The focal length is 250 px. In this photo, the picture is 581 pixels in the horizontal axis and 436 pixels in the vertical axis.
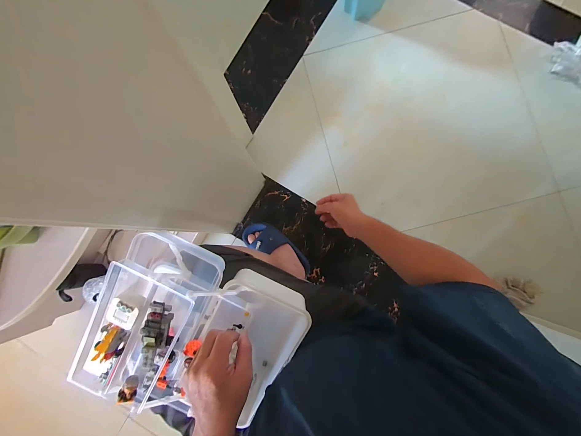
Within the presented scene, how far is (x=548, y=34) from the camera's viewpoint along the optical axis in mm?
1017

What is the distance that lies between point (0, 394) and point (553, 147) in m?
2.613

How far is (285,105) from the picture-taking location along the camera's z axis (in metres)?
0.982

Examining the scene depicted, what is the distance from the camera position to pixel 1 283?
0.413 meters

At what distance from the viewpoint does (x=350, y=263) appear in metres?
0.944

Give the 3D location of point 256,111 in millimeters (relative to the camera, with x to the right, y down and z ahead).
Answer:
(-135, -423, 980)

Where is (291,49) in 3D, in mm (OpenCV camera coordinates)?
(3, -669, 976)

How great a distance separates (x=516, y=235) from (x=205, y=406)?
3.949 feet

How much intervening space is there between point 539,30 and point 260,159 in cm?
129.7

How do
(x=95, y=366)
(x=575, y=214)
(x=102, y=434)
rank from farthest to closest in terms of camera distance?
(x=102, y=434) > (x=575, y=214) > (x=95, y=366)

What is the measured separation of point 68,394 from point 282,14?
74.71 inches

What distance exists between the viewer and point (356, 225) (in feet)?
1.777

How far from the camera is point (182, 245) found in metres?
0.418

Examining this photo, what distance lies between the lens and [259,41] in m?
0.990

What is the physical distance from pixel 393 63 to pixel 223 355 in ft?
3.552

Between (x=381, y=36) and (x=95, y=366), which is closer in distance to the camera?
(x=95, y=366)

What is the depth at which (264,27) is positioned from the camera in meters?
0.989

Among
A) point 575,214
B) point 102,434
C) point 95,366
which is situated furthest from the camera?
point 102,434

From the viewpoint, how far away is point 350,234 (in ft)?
1.861

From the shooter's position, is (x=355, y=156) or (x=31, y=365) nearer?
(x=355, y=156)

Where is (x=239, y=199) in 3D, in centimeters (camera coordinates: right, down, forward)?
(-18.9, -7.0, 90.7)

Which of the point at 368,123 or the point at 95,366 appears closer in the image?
the point at 95,366

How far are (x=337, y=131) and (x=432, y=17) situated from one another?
59.9cm
